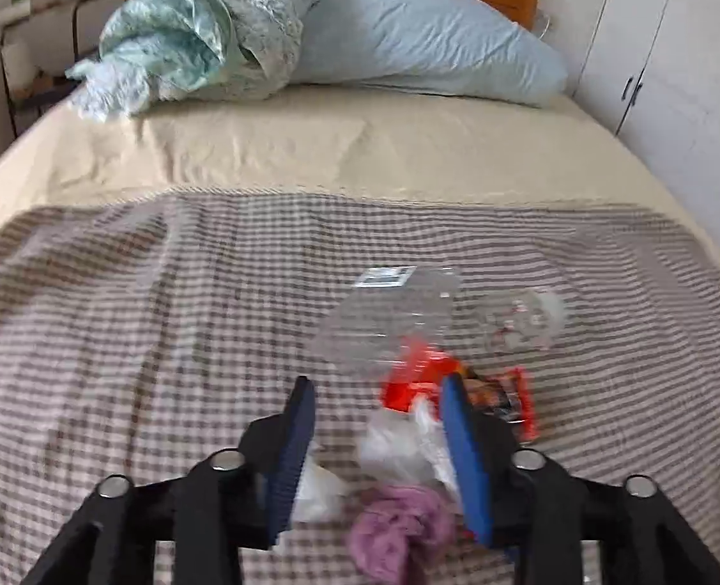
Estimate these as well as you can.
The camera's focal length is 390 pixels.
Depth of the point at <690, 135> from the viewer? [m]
1.029
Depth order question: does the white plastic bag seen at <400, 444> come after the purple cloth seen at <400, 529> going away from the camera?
yep
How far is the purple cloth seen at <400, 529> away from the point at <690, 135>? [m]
1.668
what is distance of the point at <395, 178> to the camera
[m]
0.639
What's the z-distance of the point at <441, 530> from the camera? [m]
0.241
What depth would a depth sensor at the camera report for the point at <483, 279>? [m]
0.492
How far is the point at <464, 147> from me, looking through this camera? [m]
0.761
